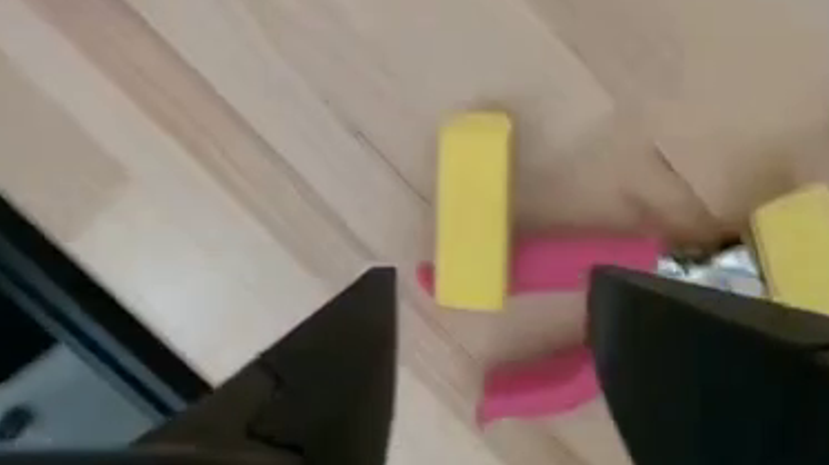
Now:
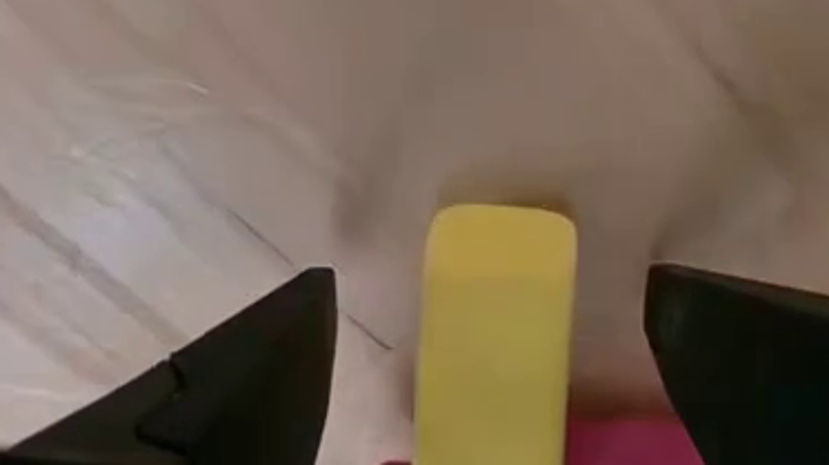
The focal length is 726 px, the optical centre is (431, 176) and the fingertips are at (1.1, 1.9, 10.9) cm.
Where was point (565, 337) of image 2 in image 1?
[505, 187]
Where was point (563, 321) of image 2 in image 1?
[503, 177]
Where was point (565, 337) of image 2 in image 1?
[505, 187]
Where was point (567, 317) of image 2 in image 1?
[506, 171]
